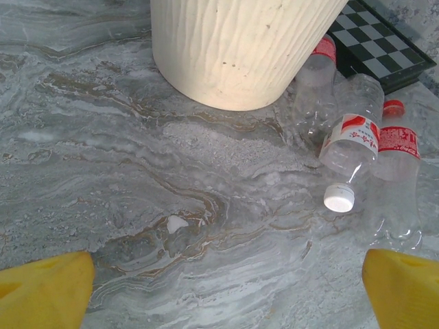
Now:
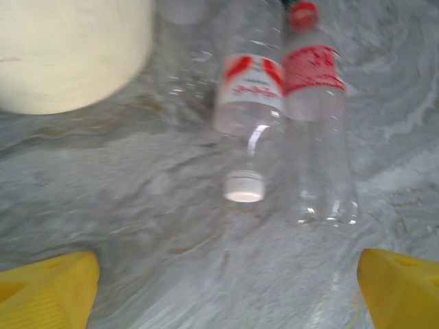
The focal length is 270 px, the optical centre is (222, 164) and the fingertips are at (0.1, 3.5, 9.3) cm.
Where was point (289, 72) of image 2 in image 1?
[383, 139]
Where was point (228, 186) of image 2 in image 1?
[329, 193]
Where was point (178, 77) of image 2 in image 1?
[297, 116]
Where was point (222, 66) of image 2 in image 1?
[337, 118]
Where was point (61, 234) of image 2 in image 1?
[200, 184]
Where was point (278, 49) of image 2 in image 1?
[379, 121]
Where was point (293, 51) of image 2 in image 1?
[387, 126]
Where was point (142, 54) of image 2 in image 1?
[280, 93]
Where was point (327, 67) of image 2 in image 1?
[411, 142]
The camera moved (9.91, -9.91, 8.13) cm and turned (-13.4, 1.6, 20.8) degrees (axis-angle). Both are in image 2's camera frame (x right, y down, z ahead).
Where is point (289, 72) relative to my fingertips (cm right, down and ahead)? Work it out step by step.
In image 1: (383, 139)
Lens distortion: small
Corrected for the turn = (383, 139) rotated by (13.4, -1.6, -20.8) degrees = (353, 16)
Shift in x = 353 - 289 = 64 px
Pixels from centre = 353 - 222 = 131 px
Depth = (focal length · move right - pixels from centre · move ahead) / shift = (270 · 9.91 - 131 · 8.13) / 64 = (2675.7 - 1065.03) / 64 = 1610.67 / 64 = 25.2 cm
Right of the camera = (x - centre x) · depth / focal length = (289 - 222) · 25.2 / 270 = 6.3 cm
Down from the camera = (y - centre y) · depth / focal length = (72 - 164) · 25.2 / 270 = -8.6 cm
Offset = (right, down, depth) - fingertips = (6.3, -8.6, 25.2) - (0.1, 3.5, 9.3) = (6.2, -12.1, 15.9) cm
Would the fingertips close on that exact spot? no
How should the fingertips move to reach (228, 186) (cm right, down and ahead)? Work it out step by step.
In image 1: (329, 193)
Lens distortion: small
Corrected for the turn = (329, 193) rotated by (13.4, -1.6, -20.8) degrees = (314, 92)
Shift in y = 92 - 186 = -94 px
Pixels from centre = 92 - 164 = -72 px
Depth = (focal length · move down - pixels from centre · move ahead) / shift = (270 · (-9.91) - (-72) · 8.13) / (-94) = (-2675.7 - (-585.36)) / (-94) = -2090.34 / (-94) = 22.2 cm
Right of the camera = (x - centre x) · depth / focal length = (228 - 222) · 22.2 / 270 = 0.5 cm
Down from the camera = (y - centre y) · depth / focal length = (186 - 164) · 22.2 / 270 = 1.8 cm
Offset = (right, down, depth) - fingertips = (0.5, 1.8, 22.2) - (0.1, 3.5, 9.3) = (0.4, -1.7, 12.9) cm
Would the fingertips close on that exact spot? no
